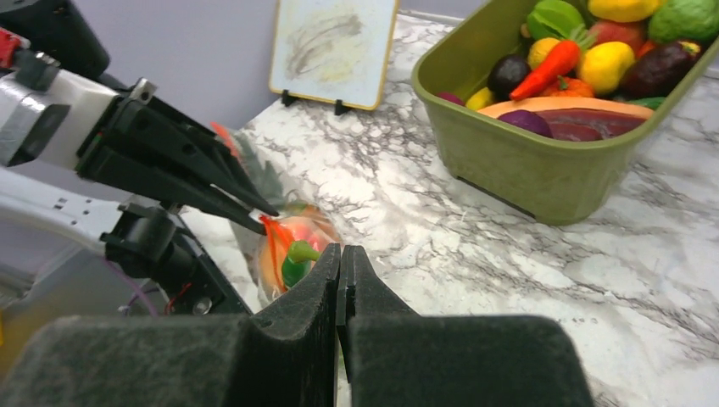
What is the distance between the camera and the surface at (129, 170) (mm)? It's 244 mm away.
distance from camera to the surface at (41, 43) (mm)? About 243 mm from the camera.
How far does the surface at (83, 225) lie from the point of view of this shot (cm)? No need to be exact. Roughly 46 cm.
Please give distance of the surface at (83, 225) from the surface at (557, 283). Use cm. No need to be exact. Close to 59 cm.
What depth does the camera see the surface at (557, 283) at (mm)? Roughly 430 mm.
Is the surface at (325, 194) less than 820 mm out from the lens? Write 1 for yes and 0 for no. 1
